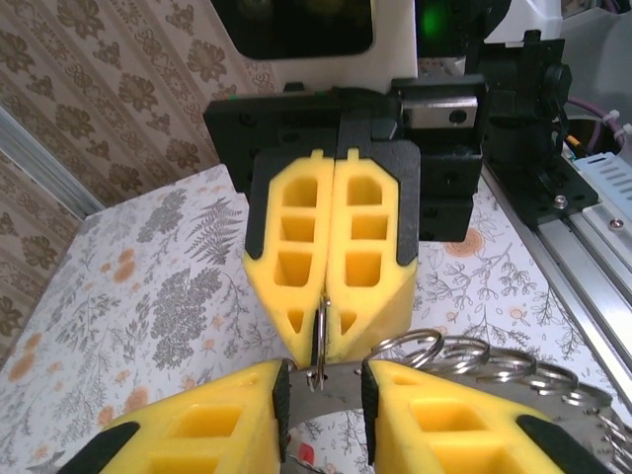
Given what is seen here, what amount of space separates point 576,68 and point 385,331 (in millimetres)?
600

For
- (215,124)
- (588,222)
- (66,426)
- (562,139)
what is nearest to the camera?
(215,124)

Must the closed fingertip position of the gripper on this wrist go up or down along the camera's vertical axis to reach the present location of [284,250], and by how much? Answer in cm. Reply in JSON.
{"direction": "up", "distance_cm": 3.1}

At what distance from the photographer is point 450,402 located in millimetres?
71

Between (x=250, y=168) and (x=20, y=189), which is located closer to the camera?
(x=250, y=168)

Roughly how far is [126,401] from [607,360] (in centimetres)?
46.1

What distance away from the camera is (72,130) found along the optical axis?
716 millimetres

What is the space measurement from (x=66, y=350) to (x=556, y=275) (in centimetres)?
60.0

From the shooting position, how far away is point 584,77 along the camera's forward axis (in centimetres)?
51.0

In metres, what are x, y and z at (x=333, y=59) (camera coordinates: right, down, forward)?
(0.005, -0.062, 0.133)

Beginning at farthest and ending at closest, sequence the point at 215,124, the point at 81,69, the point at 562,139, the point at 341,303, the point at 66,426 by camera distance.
1. the point at 81,69
2. the point at 66,426
3. the point at 562,139
4. the point at 215,124
5. the point at 341,303

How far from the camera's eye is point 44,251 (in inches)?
28.26

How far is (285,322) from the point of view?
4.12 inches

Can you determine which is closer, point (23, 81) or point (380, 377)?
point (380, 377)

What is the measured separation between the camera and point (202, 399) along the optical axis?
0.072 metres

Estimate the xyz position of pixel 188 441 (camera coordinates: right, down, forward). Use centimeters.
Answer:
(-2.0, 3.1, 5.9)

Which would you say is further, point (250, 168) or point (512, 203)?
point (512, 203)

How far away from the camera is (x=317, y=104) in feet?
0.434

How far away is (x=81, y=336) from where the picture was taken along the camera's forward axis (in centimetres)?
53.1

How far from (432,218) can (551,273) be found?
25.0cm

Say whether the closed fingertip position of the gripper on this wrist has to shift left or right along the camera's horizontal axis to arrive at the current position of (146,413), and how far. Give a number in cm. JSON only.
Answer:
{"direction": "left", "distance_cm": 3.2}

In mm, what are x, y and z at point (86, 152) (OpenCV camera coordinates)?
(-458, -167, 750)

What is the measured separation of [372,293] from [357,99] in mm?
70

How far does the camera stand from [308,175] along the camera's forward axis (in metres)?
0.119

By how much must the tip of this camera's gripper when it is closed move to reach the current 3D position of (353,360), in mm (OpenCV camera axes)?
(7, -3, 5)

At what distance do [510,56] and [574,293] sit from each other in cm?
21.5

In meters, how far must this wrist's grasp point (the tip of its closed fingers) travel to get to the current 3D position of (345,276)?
0.029
